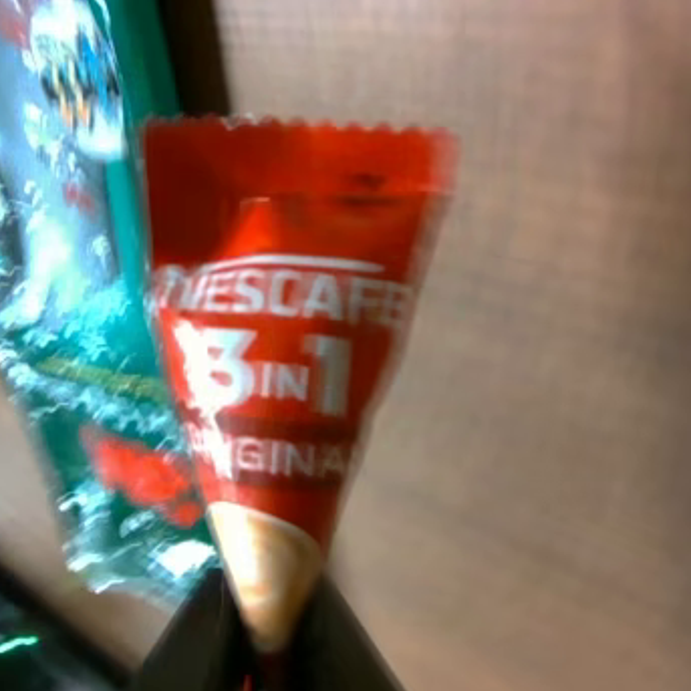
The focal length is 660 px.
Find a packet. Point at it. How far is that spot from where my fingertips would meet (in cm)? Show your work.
Where the fingertips would meet: at (264, 598), depth ≈ 9.5 cm
Packet: at (293, 206), depth ≈ 7.2 cm
Forward = object depth - fingertip depth = 7.2 - 9.5 = -2.3 cm
Right of the fingertips ≈ 0.3 cm
Down from the fingertips ≈ -5.2 cm
Distance = sqrt(forward^2 + right^2 + down^2) = sqrt((-2.3)^2 + 0.3^2 + (-5.2)^2) = 5.7 cm
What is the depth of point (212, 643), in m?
0.069
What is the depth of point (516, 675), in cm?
17.8
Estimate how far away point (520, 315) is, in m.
0.123
